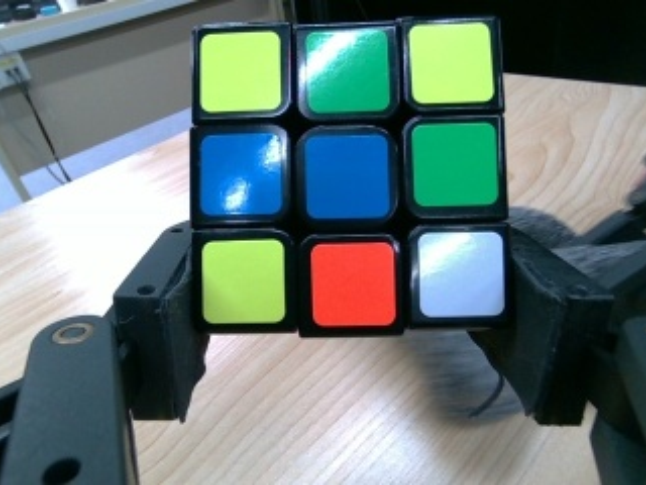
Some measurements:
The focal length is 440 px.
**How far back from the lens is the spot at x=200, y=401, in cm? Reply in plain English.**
The spot at x=200, y=401 sits about 20.8 cm away.

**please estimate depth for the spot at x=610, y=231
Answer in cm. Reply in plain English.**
It's about 21.0 cm away.

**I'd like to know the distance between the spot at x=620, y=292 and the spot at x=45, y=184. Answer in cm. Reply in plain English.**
It's about 167.5 cm.

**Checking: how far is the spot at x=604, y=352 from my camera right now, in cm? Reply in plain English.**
7.0 cm or so.

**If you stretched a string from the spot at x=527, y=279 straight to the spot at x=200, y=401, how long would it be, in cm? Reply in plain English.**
approx 17.4 cm

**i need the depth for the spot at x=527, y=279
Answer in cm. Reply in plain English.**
About 7.9 cm.

